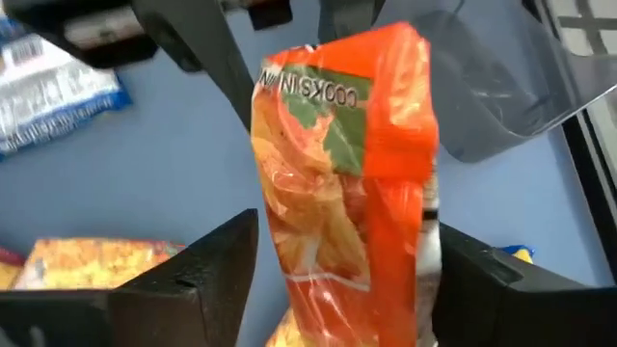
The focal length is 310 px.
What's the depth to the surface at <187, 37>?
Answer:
Around 11.1 cm
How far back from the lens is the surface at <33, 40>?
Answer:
Around 30.3 cm
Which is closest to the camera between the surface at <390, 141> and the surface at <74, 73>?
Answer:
The surface at <390, 141>
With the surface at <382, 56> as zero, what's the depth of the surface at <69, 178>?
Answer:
Around 22.9 cm
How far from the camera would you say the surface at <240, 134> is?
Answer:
Around 31.6 cm
